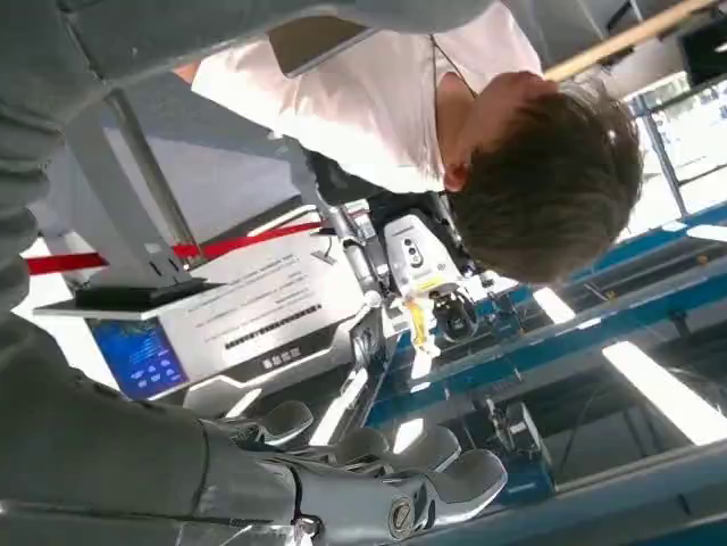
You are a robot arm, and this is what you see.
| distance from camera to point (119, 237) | 1.3 metres |
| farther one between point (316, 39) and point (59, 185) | point (59, 185) |
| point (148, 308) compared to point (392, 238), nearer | point (148, 308) |
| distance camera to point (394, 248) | 1.9 metres |
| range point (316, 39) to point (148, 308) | 1.1 metres |
